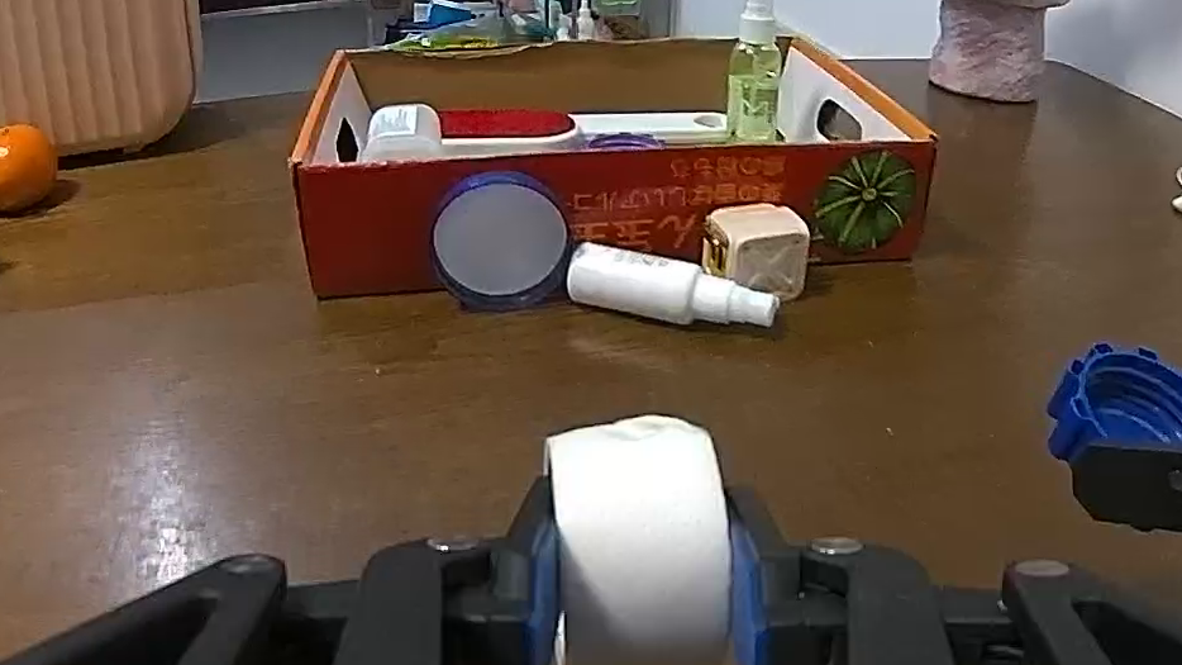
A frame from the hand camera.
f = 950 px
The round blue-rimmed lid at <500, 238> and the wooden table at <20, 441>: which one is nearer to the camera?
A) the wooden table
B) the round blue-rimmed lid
A
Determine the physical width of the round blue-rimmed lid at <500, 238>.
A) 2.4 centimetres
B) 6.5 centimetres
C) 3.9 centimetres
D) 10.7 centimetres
B
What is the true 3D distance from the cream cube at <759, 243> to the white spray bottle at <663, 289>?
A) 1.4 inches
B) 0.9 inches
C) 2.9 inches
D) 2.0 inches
D
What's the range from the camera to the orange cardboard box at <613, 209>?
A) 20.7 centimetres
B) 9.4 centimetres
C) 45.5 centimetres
C
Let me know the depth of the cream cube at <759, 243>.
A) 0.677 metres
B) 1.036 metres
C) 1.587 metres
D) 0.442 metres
D
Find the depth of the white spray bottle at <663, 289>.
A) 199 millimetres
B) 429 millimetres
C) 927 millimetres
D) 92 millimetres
B
